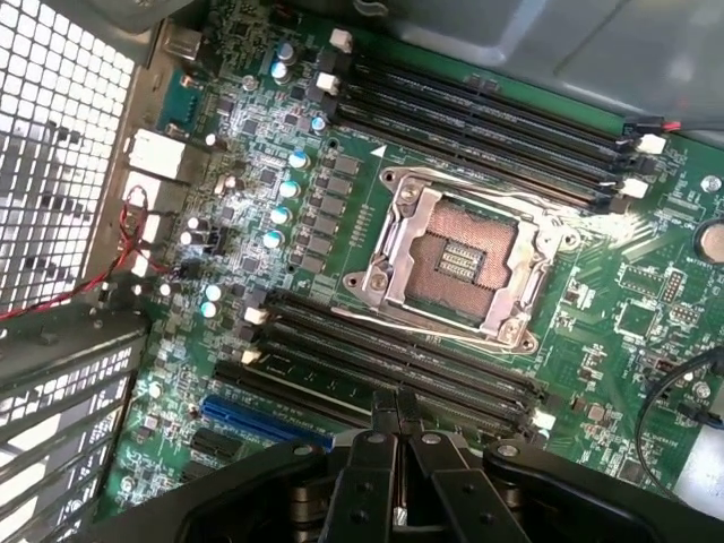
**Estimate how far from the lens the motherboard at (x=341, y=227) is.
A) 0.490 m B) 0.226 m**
B) 0.226 m

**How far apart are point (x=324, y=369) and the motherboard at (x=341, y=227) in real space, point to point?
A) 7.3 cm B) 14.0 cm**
A) 7.3 cm

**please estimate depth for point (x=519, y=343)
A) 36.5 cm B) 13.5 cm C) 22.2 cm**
C) 22.2 cm

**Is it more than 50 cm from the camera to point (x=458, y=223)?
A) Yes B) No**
B) No

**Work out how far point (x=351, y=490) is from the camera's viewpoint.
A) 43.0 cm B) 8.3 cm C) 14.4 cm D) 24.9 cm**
B) 8.3 cm

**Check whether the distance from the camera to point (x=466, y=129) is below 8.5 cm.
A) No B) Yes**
A) No

